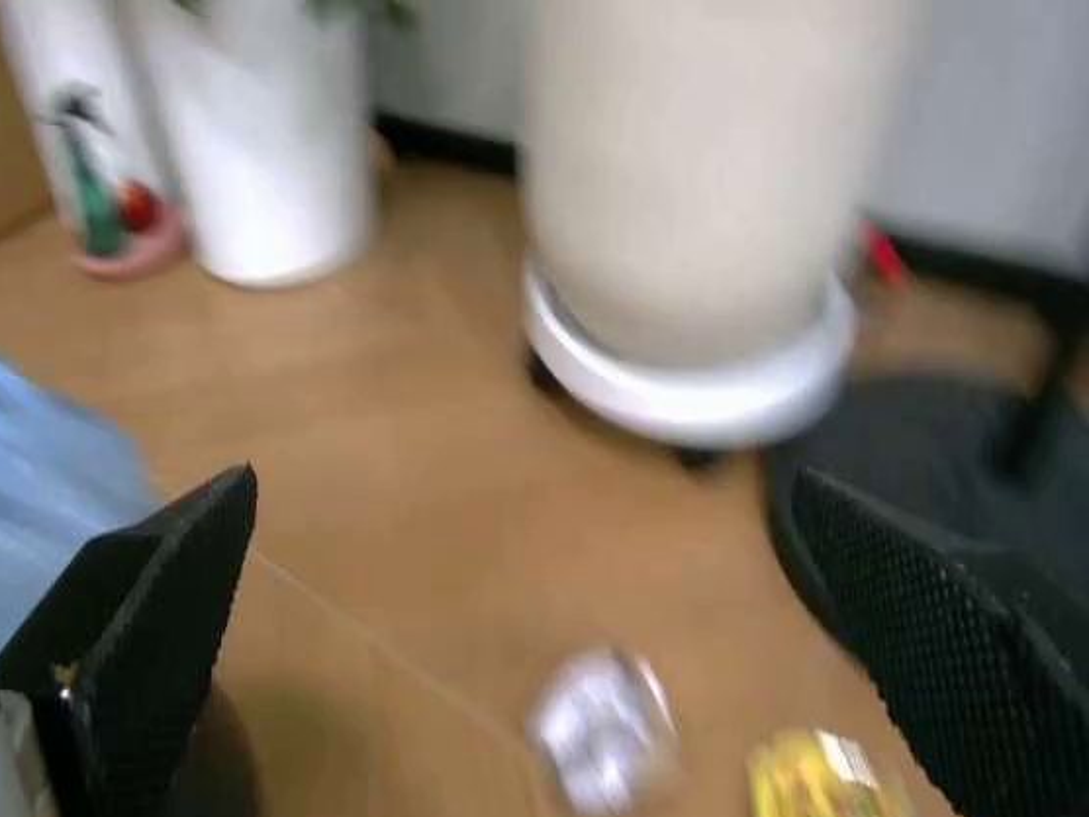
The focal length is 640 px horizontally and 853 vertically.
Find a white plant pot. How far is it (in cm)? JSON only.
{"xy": [259, 79], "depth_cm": 95.9}
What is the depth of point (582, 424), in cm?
84.6
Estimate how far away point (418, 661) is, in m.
0.65
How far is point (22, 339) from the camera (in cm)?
110.7
